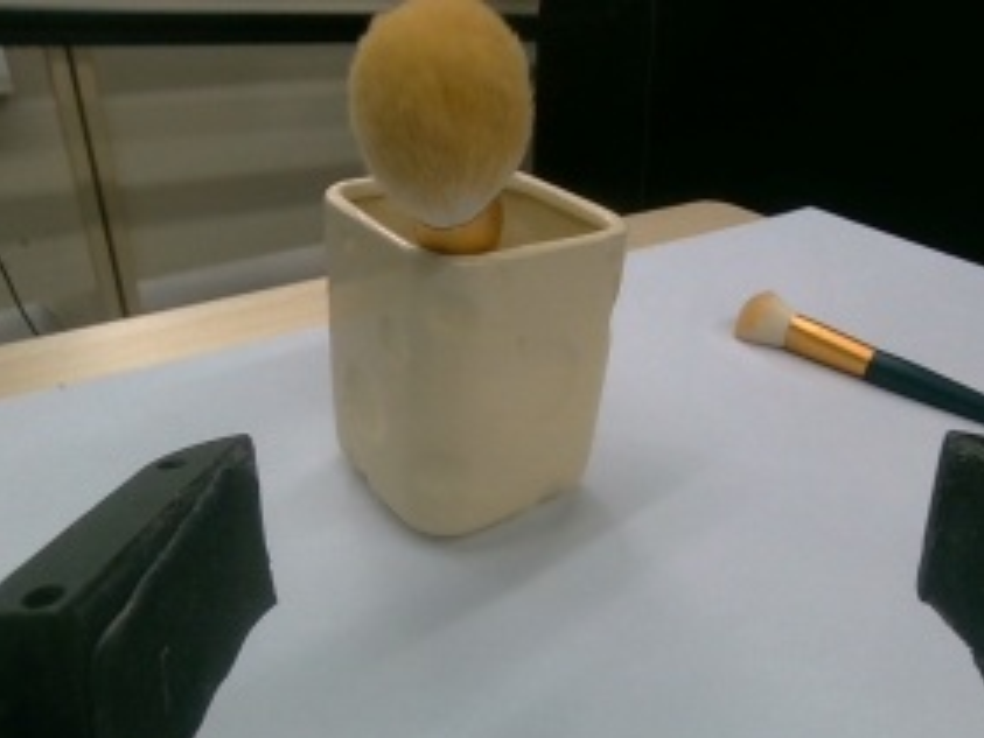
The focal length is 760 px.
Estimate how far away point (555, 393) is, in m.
0.258
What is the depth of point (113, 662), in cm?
6.3
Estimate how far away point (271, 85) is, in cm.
141.0
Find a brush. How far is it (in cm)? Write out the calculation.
Pixel: (439, 68)
Edge pixels: (351, 127), (530, 127)
Span in the image = 530 - 351 = 179 px
Real span: about 4.1 cm
Distance = focal length * real span / span in the image = 760 * 4.1 / 179 = 17.4 cm
